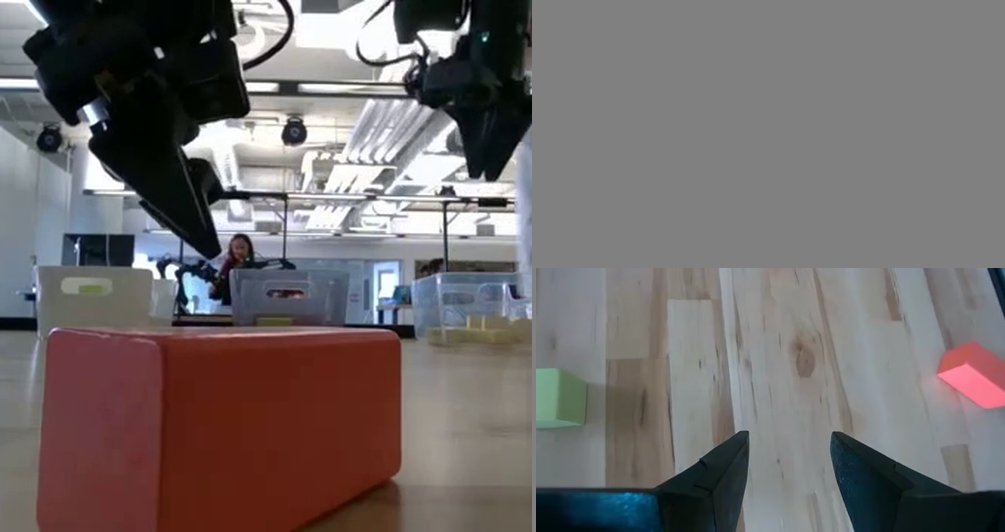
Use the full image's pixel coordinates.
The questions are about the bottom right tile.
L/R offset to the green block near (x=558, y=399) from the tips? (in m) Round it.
left by 0.13 m

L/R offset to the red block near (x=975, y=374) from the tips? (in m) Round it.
right by 0.17 m

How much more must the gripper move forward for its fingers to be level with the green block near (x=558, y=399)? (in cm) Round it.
about 3 cm

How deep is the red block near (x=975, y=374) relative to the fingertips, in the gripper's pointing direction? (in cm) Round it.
about 10 cm

